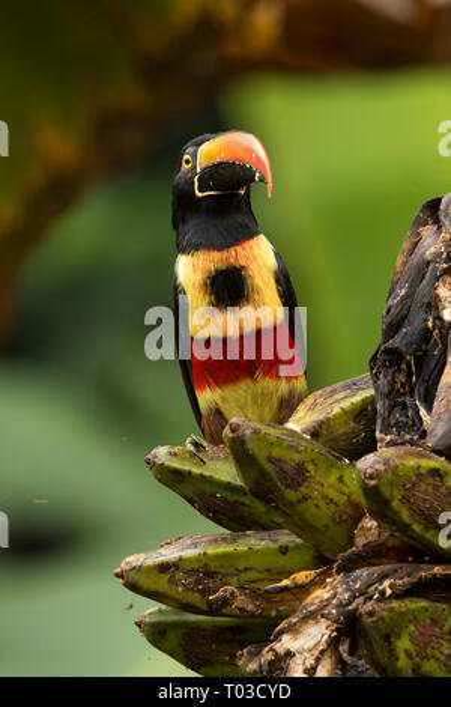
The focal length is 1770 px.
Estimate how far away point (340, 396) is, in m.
0.84
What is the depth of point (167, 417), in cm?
165.8
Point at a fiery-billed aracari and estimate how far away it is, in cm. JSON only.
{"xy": [233, 285], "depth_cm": 116.6}
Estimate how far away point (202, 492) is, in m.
0.83
